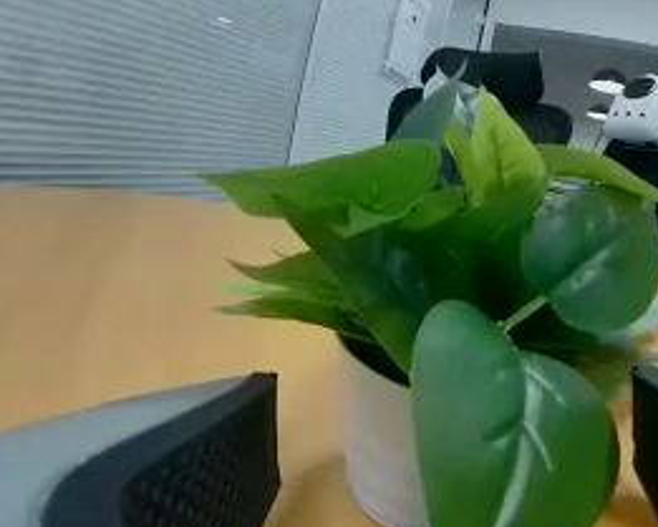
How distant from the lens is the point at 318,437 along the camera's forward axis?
0.784 ft

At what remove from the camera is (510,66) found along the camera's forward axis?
0.827m

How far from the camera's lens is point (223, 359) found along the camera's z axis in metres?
0.305

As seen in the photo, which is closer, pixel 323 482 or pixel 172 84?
pixel 323 482

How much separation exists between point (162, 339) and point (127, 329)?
1.26 inches

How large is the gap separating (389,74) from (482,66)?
0.904 m

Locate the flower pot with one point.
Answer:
[374,437]

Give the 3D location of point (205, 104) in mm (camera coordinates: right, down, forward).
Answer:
(-364, -425, 1047)

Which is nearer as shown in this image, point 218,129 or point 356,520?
point 356,520

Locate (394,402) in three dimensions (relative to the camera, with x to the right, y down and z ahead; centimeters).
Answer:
(2.1, 5.0, 13.6)

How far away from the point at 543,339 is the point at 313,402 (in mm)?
187

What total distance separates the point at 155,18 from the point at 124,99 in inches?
8.02

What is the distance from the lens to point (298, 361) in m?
0.317

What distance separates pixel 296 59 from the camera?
1.233 metres

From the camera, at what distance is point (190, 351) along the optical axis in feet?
1.007

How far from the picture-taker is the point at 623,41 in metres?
2.053

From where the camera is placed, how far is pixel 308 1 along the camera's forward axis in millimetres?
1163

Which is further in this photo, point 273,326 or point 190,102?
point 190,102
